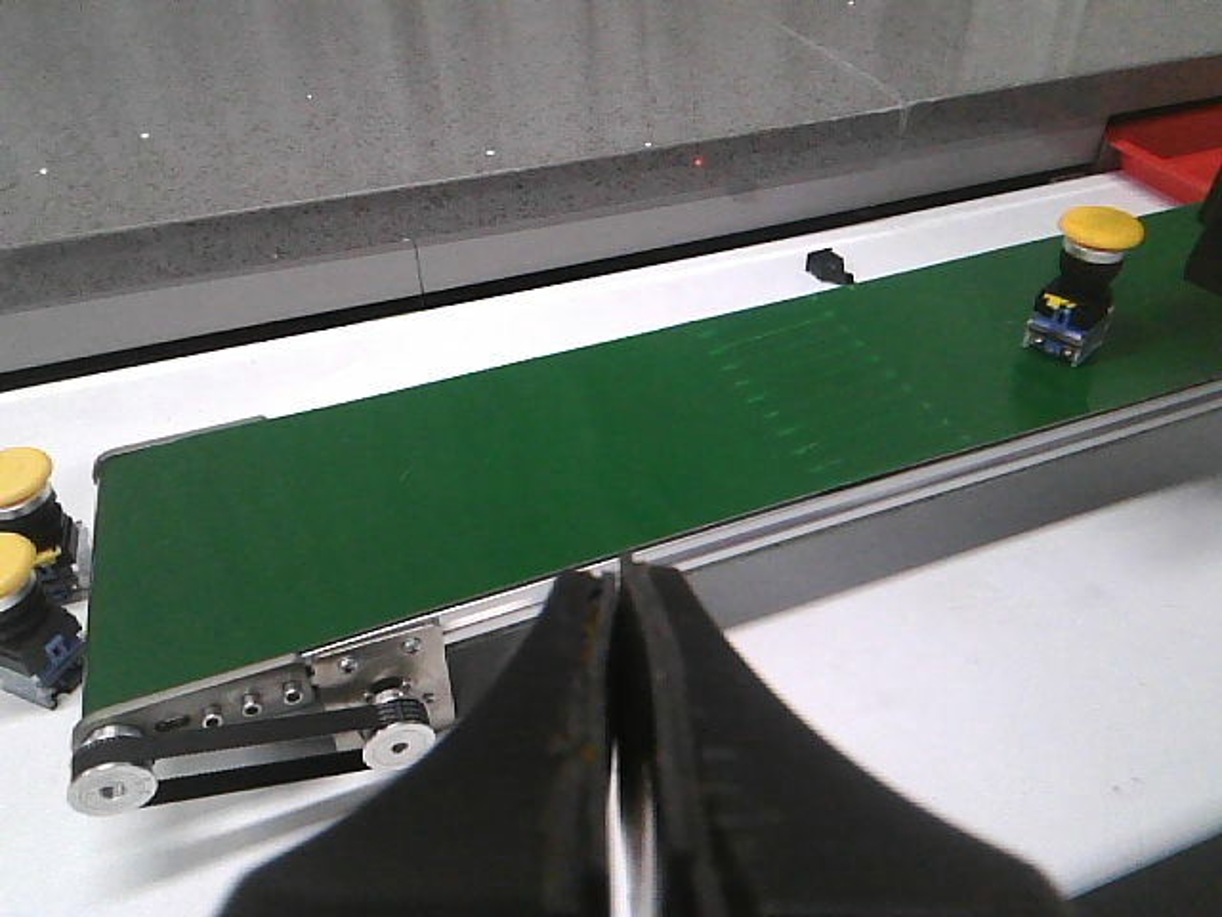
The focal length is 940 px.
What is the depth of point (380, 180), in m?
0.627
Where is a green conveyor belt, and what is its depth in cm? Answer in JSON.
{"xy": [264, 539], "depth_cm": 40.3}
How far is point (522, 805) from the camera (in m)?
0.064
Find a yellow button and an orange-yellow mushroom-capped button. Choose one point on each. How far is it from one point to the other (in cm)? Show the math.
Yellow button: at (1096, 228), depth ≈ 46.5 cm
Orange-yellow mushroom-capped button: at (20, 553), depth ≈ 39.6 cm
Gap across the image ≈ 50.7 cm
Depth gap = 46.5 - 39.6 = 6.9 cm
Straight-line distance = sqrt(gap across the image^2 + depth gap^2) = sqrt(50.7^2 + 6.9^2) = 51.2 cm
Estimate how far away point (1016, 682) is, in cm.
42.2
